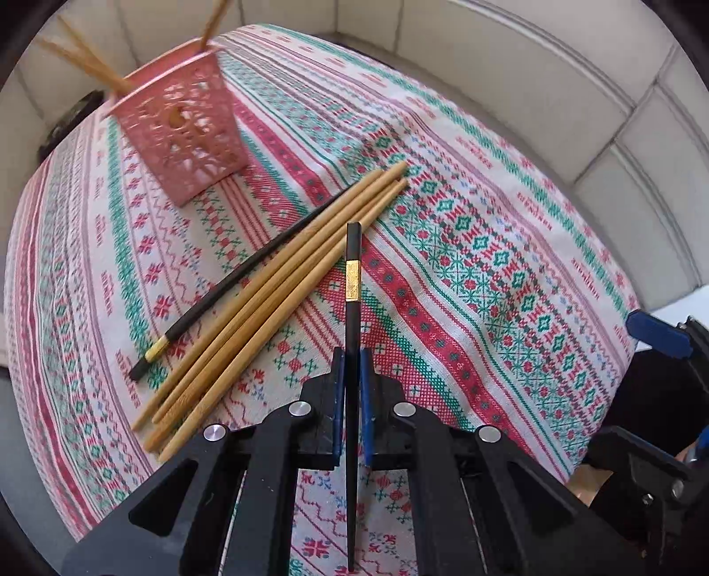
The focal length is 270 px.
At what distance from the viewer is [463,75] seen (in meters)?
0.58

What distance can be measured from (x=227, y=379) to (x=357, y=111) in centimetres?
24.1

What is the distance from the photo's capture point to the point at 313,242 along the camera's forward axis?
0.525ft

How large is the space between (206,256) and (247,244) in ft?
0.10

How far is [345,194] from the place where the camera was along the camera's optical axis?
175 millimetres

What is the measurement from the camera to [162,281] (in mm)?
153

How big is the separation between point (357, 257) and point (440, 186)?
0.10 m

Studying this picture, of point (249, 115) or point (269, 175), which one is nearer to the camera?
point (269, 175)

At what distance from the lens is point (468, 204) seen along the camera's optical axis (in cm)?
18.1

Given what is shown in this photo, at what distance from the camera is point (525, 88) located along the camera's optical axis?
45.0 centimetres

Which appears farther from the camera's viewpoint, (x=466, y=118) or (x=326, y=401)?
(x=466, y=118)

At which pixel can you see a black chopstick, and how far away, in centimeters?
(352, 284), 12.8 centimeters

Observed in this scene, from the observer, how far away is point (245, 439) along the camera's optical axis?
78mm

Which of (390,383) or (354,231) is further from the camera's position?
(354,231)

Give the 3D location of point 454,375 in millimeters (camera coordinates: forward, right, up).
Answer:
(139, 55, -47)

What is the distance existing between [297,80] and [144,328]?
0.29m

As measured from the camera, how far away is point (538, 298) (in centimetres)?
15.8

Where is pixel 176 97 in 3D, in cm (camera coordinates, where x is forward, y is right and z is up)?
(9.7, -9.7, 10.6)
